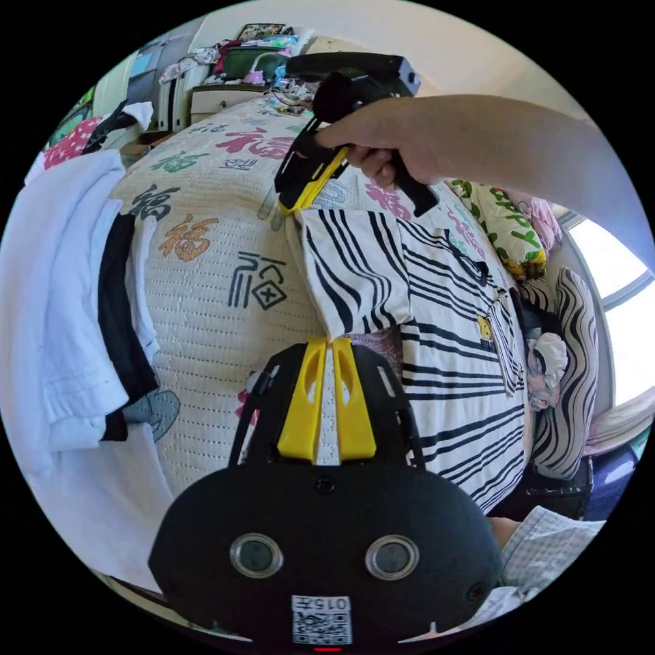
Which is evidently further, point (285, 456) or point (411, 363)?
point (411, 363)

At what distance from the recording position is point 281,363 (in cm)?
9.7

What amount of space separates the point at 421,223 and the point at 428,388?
36.2cm

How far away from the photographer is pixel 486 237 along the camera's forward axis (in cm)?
69.1

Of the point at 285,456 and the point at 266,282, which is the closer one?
the point at 285,456

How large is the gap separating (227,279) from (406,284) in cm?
21.7

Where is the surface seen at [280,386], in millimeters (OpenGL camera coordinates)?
(-23, -24, -85)

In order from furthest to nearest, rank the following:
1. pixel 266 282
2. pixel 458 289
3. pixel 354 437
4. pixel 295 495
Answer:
1. pixel 458 289
2. pixel 266 282
3. pixel 354 437
4. pixel 295 495

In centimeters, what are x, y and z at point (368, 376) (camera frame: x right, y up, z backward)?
(1.9, -2.0, -9.0)

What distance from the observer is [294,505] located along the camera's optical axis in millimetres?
40

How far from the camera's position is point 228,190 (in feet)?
0.627

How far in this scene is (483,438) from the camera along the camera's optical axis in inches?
9.85

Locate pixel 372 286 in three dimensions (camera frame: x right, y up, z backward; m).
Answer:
(0.049, 0.053, -0.207)

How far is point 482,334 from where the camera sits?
0.311 meters

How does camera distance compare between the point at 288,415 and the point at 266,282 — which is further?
the point at 266,282

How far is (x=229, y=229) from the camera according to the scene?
178 mm

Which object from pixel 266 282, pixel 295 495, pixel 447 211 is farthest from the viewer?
pixel 447 211

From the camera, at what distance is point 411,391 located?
0.653 ft

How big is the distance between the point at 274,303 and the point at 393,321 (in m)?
0.131

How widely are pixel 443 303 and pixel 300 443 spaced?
29.5 centimetres

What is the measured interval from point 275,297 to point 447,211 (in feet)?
2.185

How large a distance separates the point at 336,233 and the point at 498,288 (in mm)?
538

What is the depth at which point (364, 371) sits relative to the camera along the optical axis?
0.093 meters
